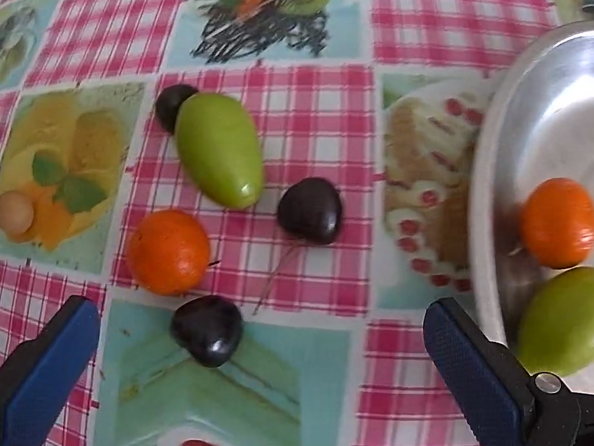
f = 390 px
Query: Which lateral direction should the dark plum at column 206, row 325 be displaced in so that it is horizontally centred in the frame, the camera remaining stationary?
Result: right
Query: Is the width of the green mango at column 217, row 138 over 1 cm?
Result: yes
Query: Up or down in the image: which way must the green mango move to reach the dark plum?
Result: down
